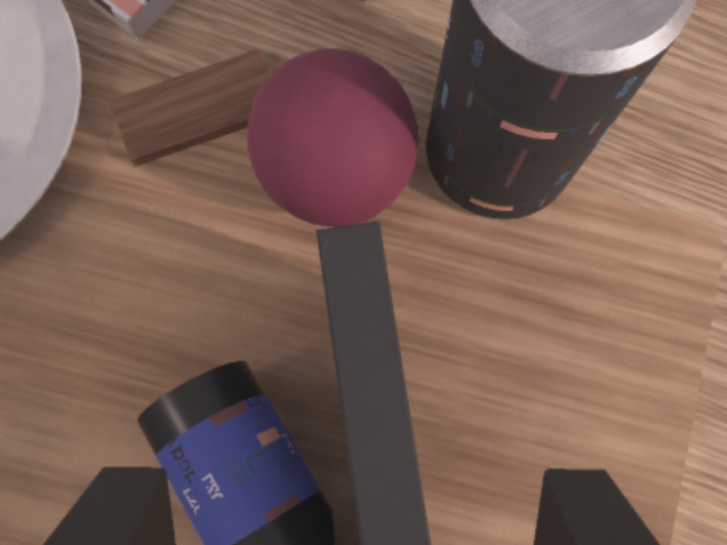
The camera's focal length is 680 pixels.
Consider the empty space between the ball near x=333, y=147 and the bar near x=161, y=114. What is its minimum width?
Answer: 0.5 inches
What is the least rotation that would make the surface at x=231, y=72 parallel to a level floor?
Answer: 0°
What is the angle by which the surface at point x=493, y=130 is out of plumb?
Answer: 0°
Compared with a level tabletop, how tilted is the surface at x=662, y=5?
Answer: 0°
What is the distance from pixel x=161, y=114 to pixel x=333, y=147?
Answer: 4.1 inches
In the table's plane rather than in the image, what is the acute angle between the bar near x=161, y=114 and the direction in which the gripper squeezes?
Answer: 22°
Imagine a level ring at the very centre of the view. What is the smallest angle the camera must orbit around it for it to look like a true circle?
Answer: 15°
